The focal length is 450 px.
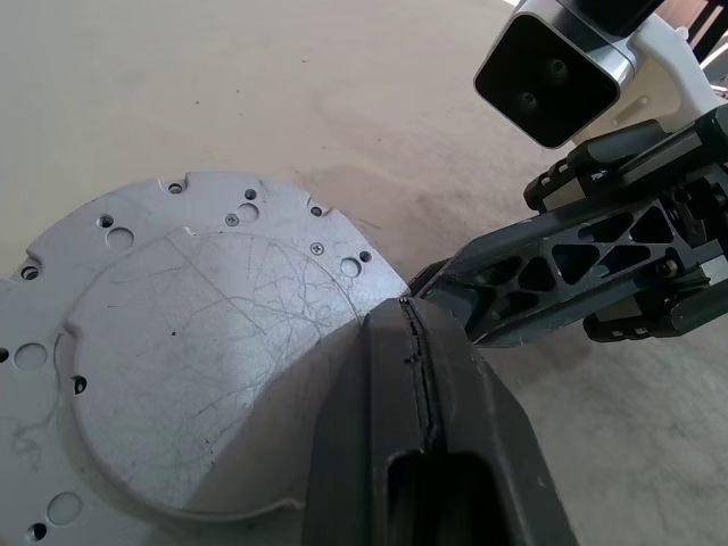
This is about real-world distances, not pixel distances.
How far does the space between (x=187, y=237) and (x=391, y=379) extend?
0.200 ft

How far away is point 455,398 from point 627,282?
0.077 meters

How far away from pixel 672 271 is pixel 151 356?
4.98 inches

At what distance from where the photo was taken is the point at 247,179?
0.375 ft

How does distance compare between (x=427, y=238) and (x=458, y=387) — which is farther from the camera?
(x=427, y=238)

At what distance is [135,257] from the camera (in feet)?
0.316

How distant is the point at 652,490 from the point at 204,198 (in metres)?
0.158

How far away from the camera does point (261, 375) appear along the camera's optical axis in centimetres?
9.2

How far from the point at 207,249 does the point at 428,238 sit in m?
0.114

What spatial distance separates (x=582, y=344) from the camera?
0.172 meters

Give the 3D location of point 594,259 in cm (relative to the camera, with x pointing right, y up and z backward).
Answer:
(5.8, 0.4, -11.1)

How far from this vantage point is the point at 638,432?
5.93 inches

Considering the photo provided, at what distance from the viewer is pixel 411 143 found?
24.0cm

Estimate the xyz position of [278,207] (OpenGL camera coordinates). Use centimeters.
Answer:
(-2.2, 1.7, -11.4)

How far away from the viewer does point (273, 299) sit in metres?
0.102

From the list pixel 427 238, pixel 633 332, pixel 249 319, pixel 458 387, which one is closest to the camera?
pixel 458 387

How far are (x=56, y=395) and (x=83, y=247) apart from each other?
0.103 feet

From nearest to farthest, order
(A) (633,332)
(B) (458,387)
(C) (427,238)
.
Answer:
1. (B) (458,387)
2. (A) (633,332)
3. (C) (427,238)

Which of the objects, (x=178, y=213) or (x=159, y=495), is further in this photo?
(x=178, y=213)

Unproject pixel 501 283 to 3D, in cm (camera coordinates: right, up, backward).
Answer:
(3.4, -0.2, -10.9)

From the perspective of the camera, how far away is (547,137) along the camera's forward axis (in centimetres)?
15.5

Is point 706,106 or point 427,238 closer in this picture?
point 706,106

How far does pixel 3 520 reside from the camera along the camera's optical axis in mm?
70
